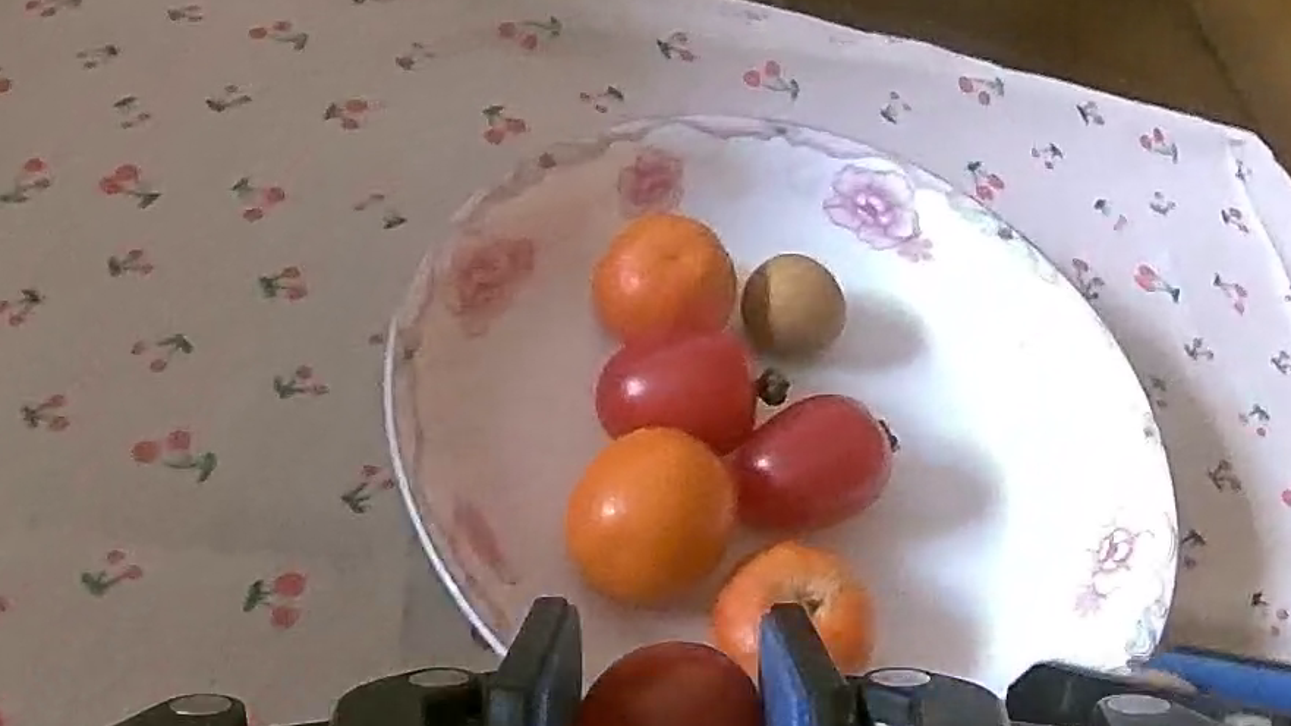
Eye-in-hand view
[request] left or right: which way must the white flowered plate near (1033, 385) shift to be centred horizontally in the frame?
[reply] left
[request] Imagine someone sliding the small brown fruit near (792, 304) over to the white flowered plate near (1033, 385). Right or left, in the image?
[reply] right
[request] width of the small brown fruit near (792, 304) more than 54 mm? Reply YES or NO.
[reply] NO
